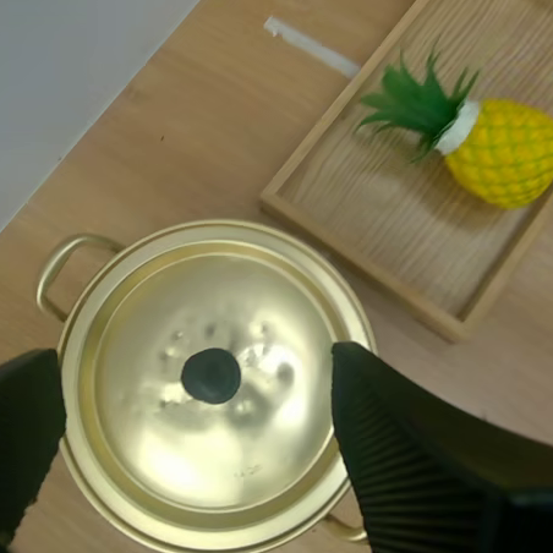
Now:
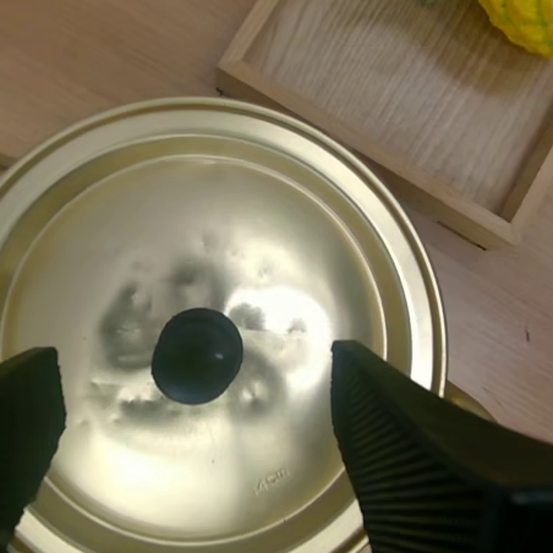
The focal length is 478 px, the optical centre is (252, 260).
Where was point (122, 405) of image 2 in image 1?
[162, 404]
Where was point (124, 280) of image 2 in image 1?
[175, 326]
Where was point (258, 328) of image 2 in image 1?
[253, 366]
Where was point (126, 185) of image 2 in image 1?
[185, 268]
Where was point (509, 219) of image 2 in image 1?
[463, 320]
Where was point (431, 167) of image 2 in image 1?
[409, 276]
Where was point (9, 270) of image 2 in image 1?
[109, 312]
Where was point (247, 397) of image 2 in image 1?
[240, 410]
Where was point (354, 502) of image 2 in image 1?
[304, 497]
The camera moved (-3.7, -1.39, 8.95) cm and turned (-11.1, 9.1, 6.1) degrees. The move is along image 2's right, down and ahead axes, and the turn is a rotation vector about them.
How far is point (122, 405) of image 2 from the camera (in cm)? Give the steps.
Match in image 1: (162, 404)
Lens distortion: small
Corrected for the turn = (162, 404) rotated by (11.1, -9.1, -6.1) degrees = (97, 324)
Shift in y = 324 - 405 = -81 px
Pixels from centre = 324 - 260 = 64 px
Depth = (focal length · move down - pixels from centre · move ahead) / shift = (478 · (-1.39) - 64 · 8.95) / (-81) = (-664.42 - 572.8) / (-81) = -1237.22 / (-81) = 15.3 cm
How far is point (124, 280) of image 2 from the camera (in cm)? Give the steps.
Match in image 1: (175, 326)
Lens distortion: small
Corrected for the turn = (175, 326) rotated by (11.1, -9.1, -6.1) degrees = (98, 246)
Shift in y = 246 - 280 = -34 px
Pixels from centre = 246 - 260 = -14 px
Depth = (focal length · move down - pixels from centre · move ahead) / shift = (478 · (-1.39) - (-14) · 8.95) / (-34) = (-664.42 - (-125.3)) / (-34) = -539.12 / (-34) = 15.9 cm
